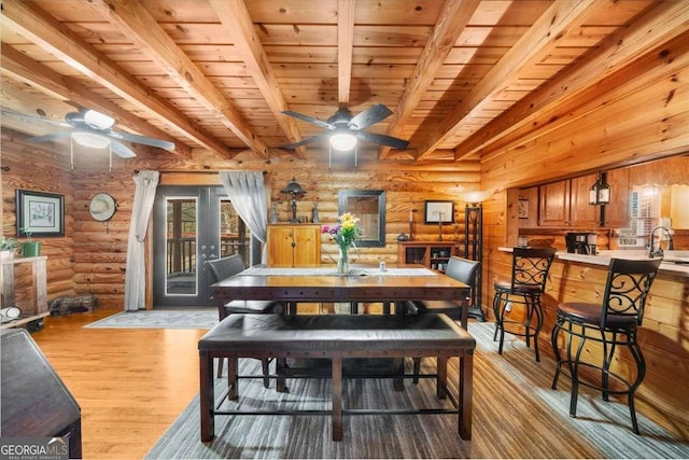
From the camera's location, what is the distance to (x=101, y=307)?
461cm

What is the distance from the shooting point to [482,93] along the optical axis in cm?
237

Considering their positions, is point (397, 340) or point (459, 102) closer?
point (397, 340)

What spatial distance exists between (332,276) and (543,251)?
2.12 meters

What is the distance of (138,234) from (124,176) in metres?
1.02

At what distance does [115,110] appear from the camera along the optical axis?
9.71ft

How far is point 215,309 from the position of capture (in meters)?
4.61

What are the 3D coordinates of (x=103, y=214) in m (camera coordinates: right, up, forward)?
(-3.97, 0.25, 4.58)

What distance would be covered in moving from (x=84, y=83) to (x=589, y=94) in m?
4.62

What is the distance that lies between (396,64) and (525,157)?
2398 millimetres

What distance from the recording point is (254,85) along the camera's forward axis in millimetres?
2586

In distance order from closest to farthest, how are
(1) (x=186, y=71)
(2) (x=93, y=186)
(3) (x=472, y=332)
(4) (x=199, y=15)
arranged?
(4) (x=199, y=15) → (1) (x=186, y=71) → (3) (x=472, y=332) → (2) (x=93, y=186)

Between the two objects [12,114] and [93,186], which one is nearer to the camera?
[12,114]

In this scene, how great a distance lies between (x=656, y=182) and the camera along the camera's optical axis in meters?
3.92

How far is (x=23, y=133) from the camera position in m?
3.77

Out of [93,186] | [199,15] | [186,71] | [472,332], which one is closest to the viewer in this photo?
[199,15]

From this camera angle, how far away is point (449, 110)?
123 inches

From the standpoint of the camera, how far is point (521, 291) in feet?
9.52

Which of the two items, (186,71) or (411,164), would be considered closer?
(186,71)

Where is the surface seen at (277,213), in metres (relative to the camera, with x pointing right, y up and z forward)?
(-1.11, 0.27, 4.58)

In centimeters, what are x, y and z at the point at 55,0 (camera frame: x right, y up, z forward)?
(-165, 131, 158)

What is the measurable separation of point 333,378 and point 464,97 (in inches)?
109

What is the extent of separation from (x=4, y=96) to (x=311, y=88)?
3073mm
